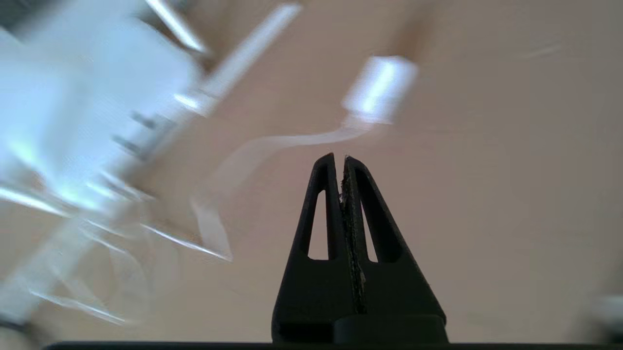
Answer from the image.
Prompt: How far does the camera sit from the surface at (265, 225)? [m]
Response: I'd estimate 0.34 metres.

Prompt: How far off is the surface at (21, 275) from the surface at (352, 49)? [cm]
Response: Close to 48 centimetres.

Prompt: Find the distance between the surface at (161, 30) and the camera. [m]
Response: It's 0.38 metres away.

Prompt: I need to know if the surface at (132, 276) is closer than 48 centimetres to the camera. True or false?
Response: true

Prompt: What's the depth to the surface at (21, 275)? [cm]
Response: Around 36 centimetres.

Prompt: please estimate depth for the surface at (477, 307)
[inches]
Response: Roughly 12 inches.

